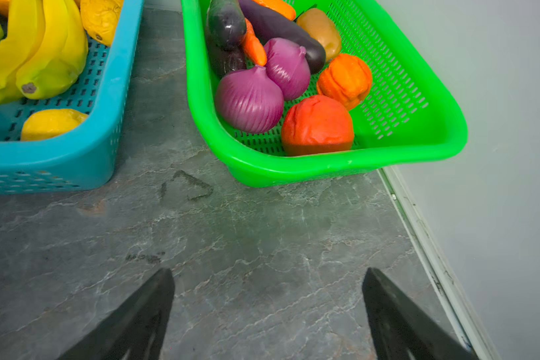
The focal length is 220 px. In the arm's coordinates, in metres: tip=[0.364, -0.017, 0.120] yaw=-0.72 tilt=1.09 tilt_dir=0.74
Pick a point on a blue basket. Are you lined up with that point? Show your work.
Blue basket: at (60, 164)
Spot straight below the gripper: (237, 300)
Error right in the picture ~ -0.100 m
Error up in the picture ~ 0.046 m
Picture right, in the arm's axes = (cos(yaw), sin(yaw)) = (cos(-0.72), sin(-0.72)) = (0.752, -0.659)
Picture up, in the arm's axes = (-sin(yaw), cos(yaw)) = (0.659, 0.752)
Move = error right * picture right + error up * picture up = -0.100 * (0.752, -0.659) + 0.046 * (0.659, 0.752) = (-0.045, 0.100) m
New position = tip + move = (0.364, -0.017) + (-0.045, 0.100) = (0.319, 0.083) m
Distance to move = sqrt((-0.045)**2 + 0.100**2) = 0.110 m
Lined up (within 0.02 m)? 0.110 >= 0.02, so no
